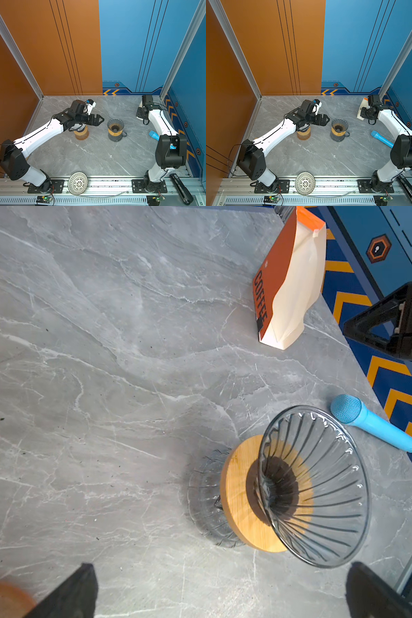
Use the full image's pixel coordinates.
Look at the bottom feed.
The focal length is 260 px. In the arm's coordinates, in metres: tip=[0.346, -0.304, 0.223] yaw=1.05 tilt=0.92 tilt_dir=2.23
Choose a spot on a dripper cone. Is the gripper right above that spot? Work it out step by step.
Dripper cone: pixel (314, 484)
Spot straight below the gripper: (130, 552)
Error right in the picture ≈ 0.136 m
Error up in the picture ≈ 0.055 m
Picture right, in the arm's axes = (cos(yaw), sin(yaw)) = (cos(1.05), sin(1.05)) = (0.498, 0.867)
Picture up, in the arm's axes = (-sin(yaw), cos(yaw)) = (-0.867, 0.498)
Move = error right × picture right + error up × picture up = 0.136 × (0.498, 0.867) + 0.055 × (-0.867, 0.498) = (0.020, 0.145) m
Goal = tip + move = (0.346, -0.304) + (0.020, 0.145) = (0.366, -0.159) m
Distance to move = √(0.020² + 0.145²) = 0.146 m
Lined up (within 0.02 m)? 0.146 ≥ 0.02, so no
